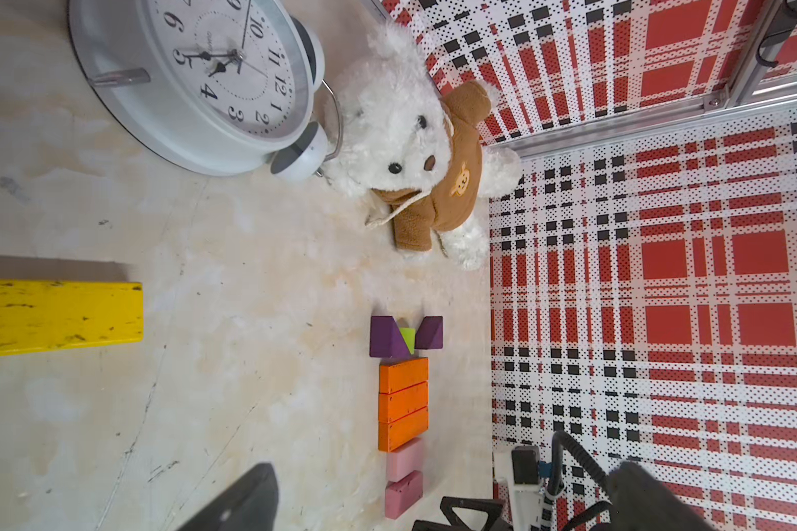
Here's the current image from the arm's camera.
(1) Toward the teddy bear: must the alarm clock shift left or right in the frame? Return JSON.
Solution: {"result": "right"}
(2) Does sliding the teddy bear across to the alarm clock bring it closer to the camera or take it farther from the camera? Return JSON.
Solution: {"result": "closer"}
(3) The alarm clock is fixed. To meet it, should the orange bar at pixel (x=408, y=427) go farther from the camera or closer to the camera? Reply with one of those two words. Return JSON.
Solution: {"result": "closer"}
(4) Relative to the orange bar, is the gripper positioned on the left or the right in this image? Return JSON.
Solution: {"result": "right"}
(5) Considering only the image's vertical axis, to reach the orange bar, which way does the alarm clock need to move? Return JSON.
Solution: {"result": "down"}
